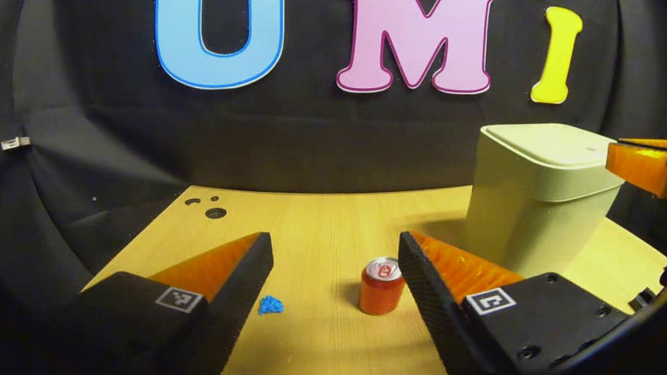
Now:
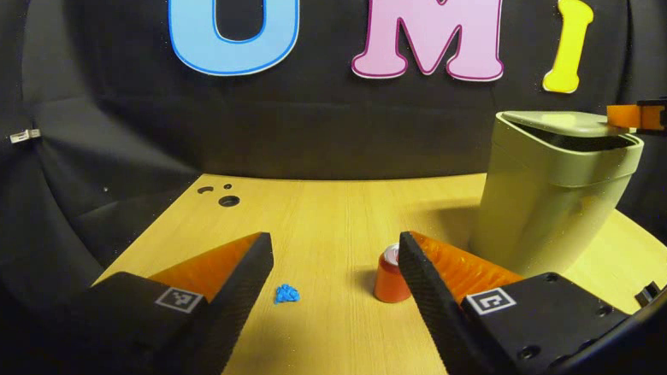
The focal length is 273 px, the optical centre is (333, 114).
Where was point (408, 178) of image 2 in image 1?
[395, 190]
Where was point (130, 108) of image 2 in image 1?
[118, 118]
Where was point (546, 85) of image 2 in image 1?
[535, 97]
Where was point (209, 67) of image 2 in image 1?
[195, 80]
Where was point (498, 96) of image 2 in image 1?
[486, 109]
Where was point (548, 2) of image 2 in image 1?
[536, 12]
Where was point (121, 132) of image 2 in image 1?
[109, 143]
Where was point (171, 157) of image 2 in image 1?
[158, 168]
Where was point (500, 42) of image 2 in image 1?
[487, 54]
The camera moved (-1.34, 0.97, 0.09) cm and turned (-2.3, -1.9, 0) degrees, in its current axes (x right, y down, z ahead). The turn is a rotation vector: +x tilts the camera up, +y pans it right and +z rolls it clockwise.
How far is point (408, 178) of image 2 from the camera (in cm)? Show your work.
In image 1: (395, 190)
Lens distortion: too large to triangulate
Estimated depth ≈ 70.1 cm
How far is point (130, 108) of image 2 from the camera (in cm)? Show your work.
In image 1: (118, 118)
Lens distortion: too large to triangulate
Estimated depth ≈ 56.4 cm
